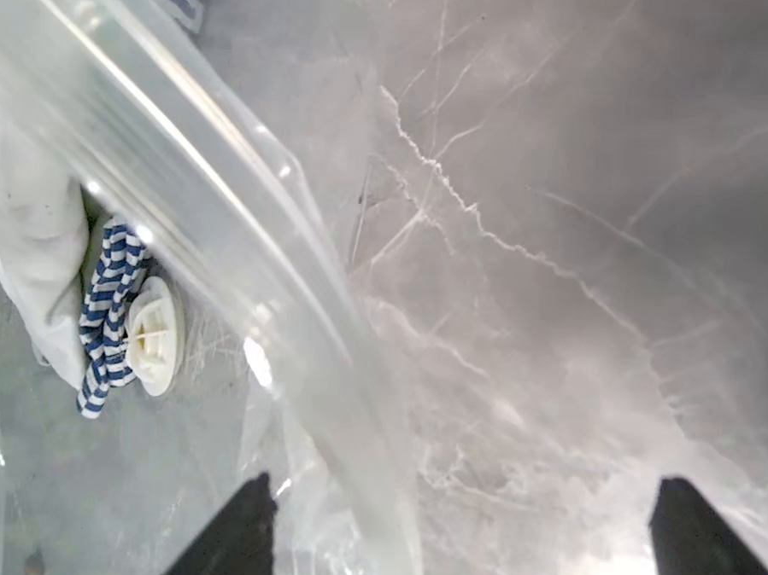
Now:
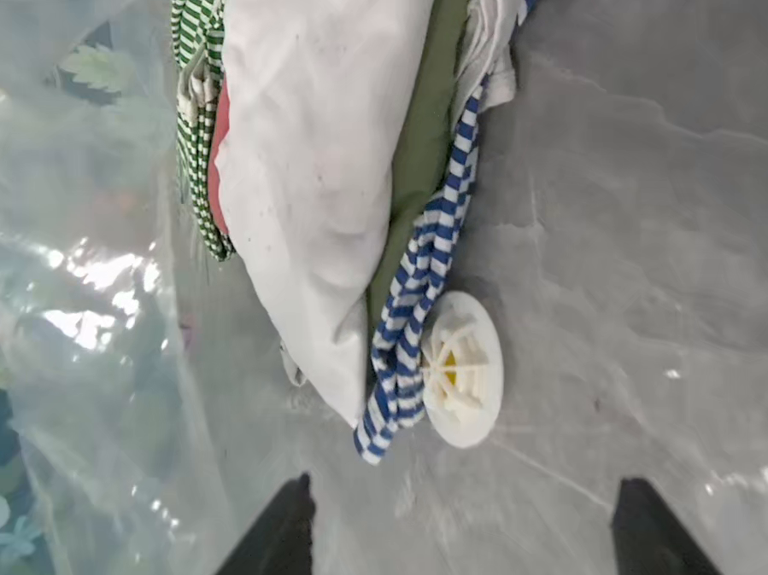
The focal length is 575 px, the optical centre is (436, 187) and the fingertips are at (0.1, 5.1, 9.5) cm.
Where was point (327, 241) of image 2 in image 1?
[27, 245]
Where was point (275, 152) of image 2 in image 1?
out of view
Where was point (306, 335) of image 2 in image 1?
[30, 321]
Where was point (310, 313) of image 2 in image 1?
[25, 303]
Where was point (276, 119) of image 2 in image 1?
out of view
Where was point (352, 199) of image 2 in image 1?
[39, 211]
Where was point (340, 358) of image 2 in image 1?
[58, 338]
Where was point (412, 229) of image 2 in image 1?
[104, 230]
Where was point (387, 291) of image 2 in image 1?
[89, 280]
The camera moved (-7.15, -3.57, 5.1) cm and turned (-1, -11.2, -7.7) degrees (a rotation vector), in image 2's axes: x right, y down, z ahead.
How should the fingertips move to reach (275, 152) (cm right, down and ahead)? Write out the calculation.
Same point in image 1: out of view, so can't triangulate
Depth by eye ≈ 24.5 cm
Right of the camera = (x - centre x) * depth / focal length = (275 - 436) * 24.5 / 575 = -6.9 cm
Down from the camera = (y - centre y) * depth / focal length = (152 - 187) * 24.5 / 575 = -1.5 cm
Offset = (right, down, depth) - fingertips = (-6.9, -1.5, 24.5) - (0.1, 5.1, 9.5) = (-7.0, -6.6, 15.0) cm
Is that point where the fingertips would close? no
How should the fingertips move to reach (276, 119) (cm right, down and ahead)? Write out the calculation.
Same point in image 1: out of view, so can't triangulate
Depth by eye ≈ 24.7 cm
Right of the camera ≈ -6.9 cm
Down from the camera ≈ -2.7 cm
Offset = (right, down, depth) - fingertips = (-6.9, -2.7, 24.7) - (0.1, 5.1, 9.5) = (-7.0, -7.8, 15.2) cm
Is that point where the fingertips would close? no
